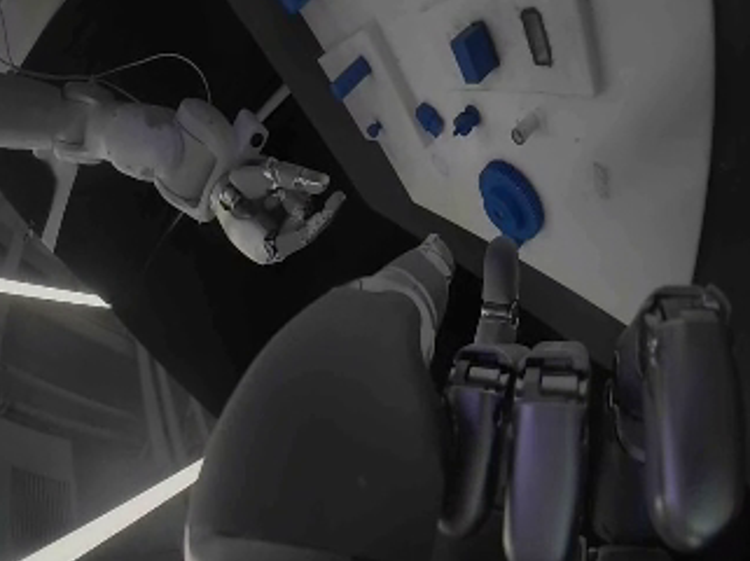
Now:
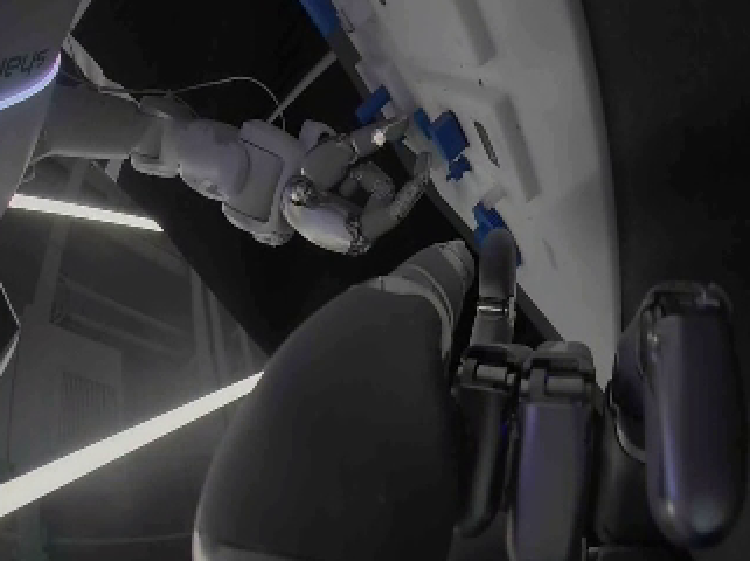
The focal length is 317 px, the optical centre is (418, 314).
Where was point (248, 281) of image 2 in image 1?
[199, 349]
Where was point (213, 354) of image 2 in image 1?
[168, 435]
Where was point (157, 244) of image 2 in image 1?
[101, 323]
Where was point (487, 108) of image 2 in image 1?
out of view
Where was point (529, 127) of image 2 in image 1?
out of view
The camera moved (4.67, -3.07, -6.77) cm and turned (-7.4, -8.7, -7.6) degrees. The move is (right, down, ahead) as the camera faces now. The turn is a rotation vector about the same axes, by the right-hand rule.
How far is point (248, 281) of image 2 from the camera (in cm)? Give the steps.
In image 1: (199, 349)
Lens distortion: too large to triangulate
Estimated depth ≈ 151.9 cm
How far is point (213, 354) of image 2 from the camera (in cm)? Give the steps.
In image 1: (168, 435)
Lens distortion: too large to triangulate
Estimated depth ≈ 262.5 cm
